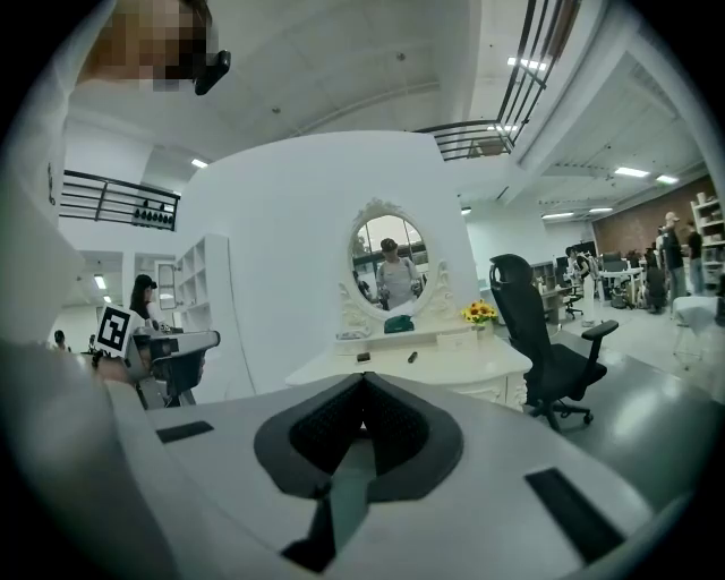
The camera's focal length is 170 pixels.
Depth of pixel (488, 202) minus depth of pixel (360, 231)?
About 1807 mm
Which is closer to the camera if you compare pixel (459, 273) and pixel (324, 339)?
Pixel (459, 273)
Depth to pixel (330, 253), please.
About 1087 mm
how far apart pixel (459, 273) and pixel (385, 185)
About 682 mm
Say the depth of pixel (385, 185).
About 953 mm
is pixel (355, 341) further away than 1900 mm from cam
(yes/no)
No
